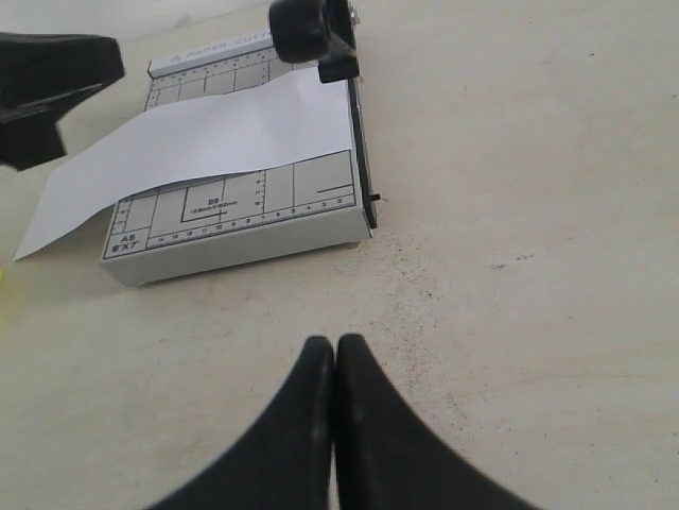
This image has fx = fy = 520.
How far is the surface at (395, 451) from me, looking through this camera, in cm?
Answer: It's about 7.3 centimeters away.
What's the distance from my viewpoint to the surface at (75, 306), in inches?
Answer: Looks like 14.9 inches.
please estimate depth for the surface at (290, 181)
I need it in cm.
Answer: 34.6 centimeters from the camera.
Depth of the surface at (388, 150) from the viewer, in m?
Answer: It's about 0.394 meters away.
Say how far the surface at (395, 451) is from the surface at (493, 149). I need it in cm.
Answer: roughly 32.3 centimeters
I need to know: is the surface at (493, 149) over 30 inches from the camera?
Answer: No.
